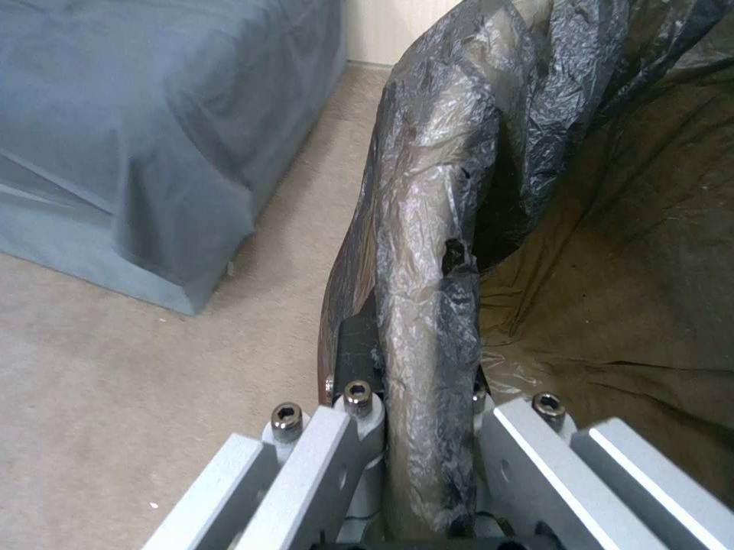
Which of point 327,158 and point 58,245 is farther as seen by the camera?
point 327,158

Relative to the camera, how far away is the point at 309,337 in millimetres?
612

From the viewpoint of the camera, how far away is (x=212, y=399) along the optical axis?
533 mm

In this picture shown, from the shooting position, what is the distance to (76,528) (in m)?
0.454

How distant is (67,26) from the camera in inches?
21.17

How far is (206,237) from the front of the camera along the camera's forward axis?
21.05 inches

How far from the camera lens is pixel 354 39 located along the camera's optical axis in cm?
109.1

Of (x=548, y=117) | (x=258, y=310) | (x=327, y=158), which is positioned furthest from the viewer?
(x=327, y=158)

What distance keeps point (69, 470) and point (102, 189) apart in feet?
0.935

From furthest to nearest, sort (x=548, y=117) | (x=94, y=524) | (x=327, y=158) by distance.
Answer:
(x=327, y=158) → (x=94, y=524) → (x=548, y=117)

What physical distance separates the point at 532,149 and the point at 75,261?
0.742 meters

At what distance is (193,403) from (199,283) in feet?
0.463

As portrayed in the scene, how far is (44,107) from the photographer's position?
421 millimetres

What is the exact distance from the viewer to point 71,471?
49.3 cm

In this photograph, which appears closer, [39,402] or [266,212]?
[39,402]

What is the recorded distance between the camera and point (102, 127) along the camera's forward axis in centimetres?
41.3

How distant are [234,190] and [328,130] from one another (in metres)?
0.433

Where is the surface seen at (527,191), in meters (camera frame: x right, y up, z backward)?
(0.059, 0.024, -0.134)

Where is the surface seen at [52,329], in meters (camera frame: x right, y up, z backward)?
(-0.528, -0.064, -0.632)

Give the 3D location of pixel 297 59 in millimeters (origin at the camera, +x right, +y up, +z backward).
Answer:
(-127, 310, -705)

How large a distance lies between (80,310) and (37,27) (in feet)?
1.091

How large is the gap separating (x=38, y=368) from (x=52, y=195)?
0.238 metres

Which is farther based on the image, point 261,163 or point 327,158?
point 327,158
